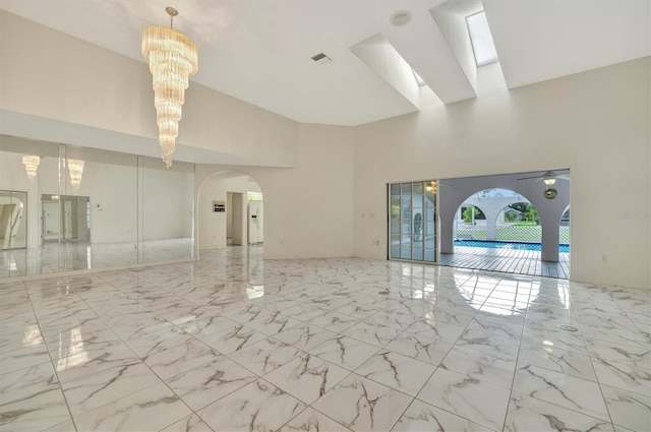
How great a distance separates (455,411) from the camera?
162 centimetres

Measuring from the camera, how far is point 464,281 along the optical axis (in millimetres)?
4969

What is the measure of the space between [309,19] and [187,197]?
237 inches

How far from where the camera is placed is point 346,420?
1543 mm

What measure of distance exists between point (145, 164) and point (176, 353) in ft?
19.7

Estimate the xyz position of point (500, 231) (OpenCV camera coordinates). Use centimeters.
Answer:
(1034, 90, 1557)

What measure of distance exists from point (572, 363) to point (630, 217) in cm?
413

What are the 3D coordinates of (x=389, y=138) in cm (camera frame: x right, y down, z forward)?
(173, -210, 717)

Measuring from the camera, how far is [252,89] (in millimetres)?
5516

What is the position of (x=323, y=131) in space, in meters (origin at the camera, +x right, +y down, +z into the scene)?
(-0.04, -2.47, 7.73)

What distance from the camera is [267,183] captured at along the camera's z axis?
766 cm

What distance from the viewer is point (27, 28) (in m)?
3.48

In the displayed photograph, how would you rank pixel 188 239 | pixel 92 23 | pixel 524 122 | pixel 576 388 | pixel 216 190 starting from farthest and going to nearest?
1. pixel 216 190
2. pixel 188 239
3. pixel 524 122
4. pixel 92 23
5. pixel 576 388

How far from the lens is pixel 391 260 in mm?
7199

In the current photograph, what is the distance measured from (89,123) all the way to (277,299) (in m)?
3.87

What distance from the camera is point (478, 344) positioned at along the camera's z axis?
8.16 ft

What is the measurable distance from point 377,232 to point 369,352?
5.25 m

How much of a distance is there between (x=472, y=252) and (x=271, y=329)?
369 inches

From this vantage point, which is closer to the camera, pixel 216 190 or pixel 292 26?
pixel 292 26

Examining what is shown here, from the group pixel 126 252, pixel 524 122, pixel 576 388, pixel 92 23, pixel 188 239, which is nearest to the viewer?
pixel 576 388

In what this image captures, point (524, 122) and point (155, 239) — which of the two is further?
point (155, 239)

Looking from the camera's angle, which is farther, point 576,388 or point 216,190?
point 216,190

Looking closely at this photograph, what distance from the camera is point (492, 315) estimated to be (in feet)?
10.5
